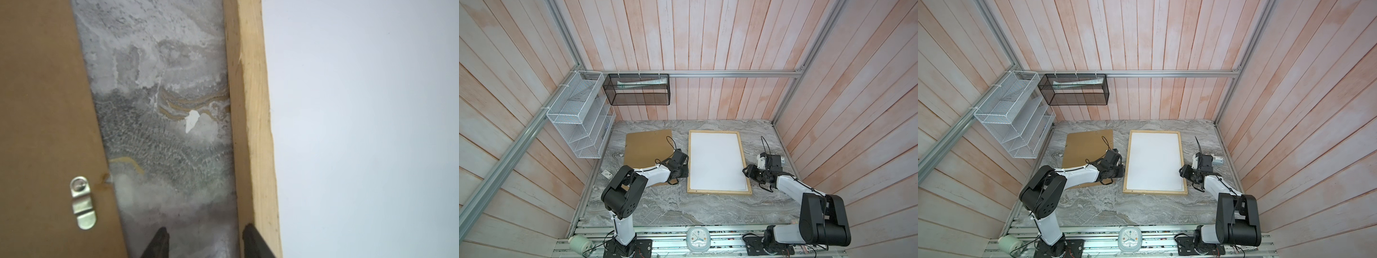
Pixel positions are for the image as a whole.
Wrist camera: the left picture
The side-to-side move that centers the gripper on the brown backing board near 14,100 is 8.8 cm to the left.
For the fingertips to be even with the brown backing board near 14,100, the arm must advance 2.4 cm.
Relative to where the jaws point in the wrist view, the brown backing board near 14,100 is 5.9 cm up.
